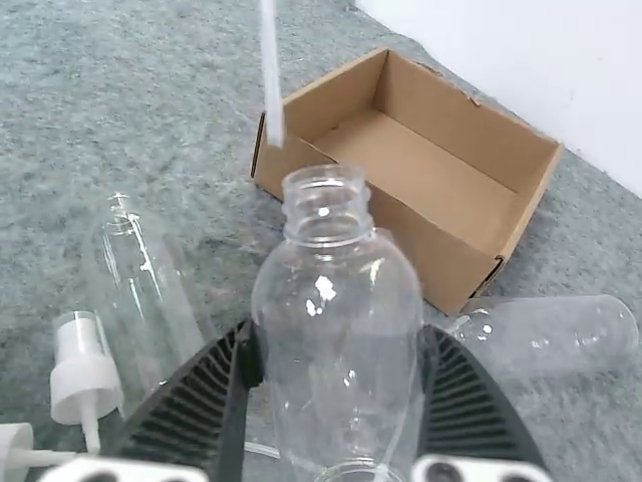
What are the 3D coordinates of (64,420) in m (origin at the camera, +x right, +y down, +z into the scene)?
(-0.097, 0.065, 0.165)

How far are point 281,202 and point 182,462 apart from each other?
20.8 centimetres

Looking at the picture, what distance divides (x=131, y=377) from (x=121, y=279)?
0.050 m

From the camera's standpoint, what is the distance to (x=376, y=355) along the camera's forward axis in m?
0.116

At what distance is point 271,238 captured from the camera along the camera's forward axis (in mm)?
256

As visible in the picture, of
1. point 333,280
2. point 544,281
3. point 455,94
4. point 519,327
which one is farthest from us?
point 455,94

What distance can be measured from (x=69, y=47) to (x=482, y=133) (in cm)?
30.4

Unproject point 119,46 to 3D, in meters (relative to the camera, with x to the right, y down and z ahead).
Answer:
(-0.158, -0.145, 0.338)

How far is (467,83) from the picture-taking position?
1.505ft

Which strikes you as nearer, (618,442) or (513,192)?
(618,442)

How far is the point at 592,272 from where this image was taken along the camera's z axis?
1.025 feet

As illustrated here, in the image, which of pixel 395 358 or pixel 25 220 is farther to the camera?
pixel 25 220

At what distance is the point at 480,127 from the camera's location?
0.338 m

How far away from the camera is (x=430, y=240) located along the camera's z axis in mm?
228

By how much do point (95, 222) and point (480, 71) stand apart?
37.7 cm

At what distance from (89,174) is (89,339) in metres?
0.112

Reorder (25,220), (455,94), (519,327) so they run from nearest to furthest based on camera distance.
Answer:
(25,220) < (519,327) < (455,94)

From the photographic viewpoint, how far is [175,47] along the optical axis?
357 millimetres

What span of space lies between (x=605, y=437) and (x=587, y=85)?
0.968ft

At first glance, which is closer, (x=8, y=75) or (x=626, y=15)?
(x=8, y=75)

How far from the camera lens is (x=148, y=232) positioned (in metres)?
0.237

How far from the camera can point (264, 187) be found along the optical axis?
0.908ft

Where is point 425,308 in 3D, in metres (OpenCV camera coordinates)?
(0.053, 0.037, 0.254)
